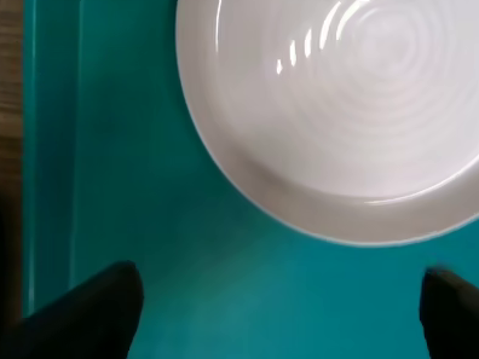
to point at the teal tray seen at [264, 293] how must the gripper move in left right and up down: left by 0.4 inches / down by 3.7 inches
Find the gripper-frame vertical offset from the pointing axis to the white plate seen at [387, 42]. up by 1.3 inches
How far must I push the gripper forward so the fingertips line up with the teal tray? 3.3 inches
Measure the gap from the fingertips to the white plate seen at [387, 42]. 5.0 inches
